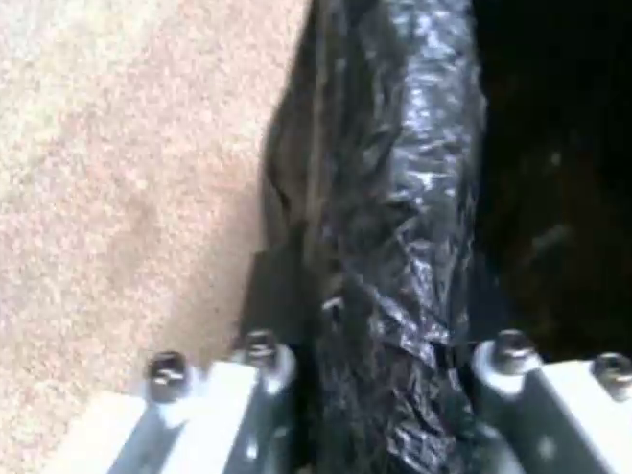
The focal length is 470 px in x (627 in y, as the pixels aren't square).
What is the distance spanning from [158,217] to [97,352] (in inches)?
2.89

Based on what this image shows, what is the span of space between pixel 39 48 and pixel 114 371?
17.3 centimetres

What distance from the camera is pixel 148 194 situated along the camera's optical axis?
0.31 m

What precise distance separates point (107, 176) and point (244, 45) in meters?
0.12

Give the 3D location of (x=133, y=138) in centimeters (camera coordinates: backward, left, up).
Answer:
(-32.1, 12.4, 5.0)

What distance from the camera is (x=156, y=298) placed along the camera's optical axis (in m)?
0.30

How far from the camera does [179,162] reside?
0.32m

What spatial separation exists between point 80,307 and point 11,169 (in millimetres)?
81

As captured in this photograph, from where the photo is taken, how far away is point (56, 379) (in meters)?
0.28

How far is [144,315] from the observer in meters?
0.29

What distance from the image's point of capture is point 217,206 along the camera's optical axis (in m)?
0.32

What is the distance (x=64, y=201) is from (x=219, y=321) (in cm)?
11.5

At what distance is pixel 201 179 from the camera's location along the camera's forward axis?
12.68 inches

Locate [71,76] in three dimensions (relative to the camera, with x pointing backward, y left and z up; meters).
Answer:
(-0.319, 0.166, 0.082)

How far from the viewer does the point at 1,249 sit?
0.938ft

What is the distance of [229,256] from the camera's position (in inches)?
12.22

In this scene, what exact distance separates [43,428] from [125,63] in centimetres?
18.6

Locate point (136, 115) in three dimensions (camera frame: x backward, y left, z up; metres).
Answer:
(-0.325, 0.124, 0.063)
